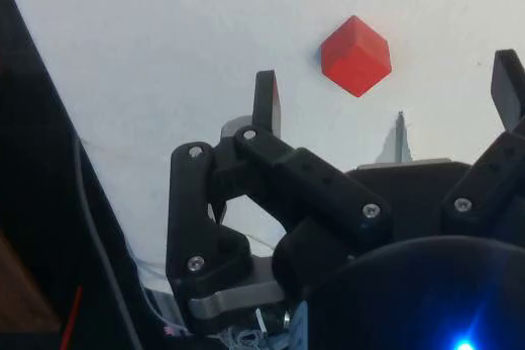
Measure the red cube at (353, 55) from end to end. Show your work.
Real span ≈ 6.6 cm
Endpoints: (333, 33), (377, 81)
Span in the image = √((377 - 333)² + (81 - 33)²) = 65 px
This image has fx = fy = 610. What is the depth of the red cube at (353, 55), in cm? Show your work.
Depth = focal length × real span / span in the image = 610 × 6.6 / 65 = 61.9 cm
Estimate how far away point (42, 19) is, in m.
0.62
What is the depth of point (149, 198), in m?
0.82
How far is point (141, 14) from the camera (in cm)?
61.5
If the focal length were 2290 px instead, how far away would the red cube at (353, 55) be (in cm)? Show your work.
Depth = focal length × real span / span in the image = 2290 × 6.6 / 65 = 232.5 cm
